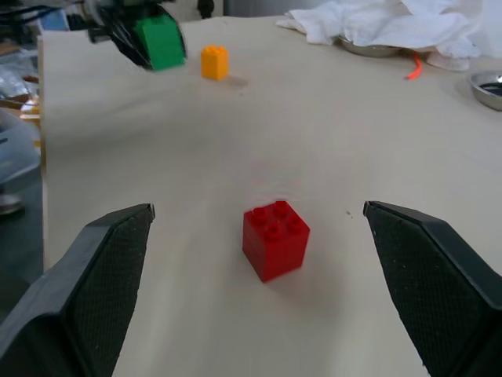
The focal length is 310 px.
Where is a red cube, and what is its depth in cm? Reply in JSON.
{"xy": [276, 233], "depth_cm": 17.1}
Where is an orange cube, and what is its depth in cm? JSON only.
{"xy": [213, 55], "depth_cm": 44.1}
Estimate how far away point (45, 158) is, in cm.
28.9
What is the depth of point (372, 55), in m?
0.590
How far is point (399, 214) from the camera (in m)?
0.085
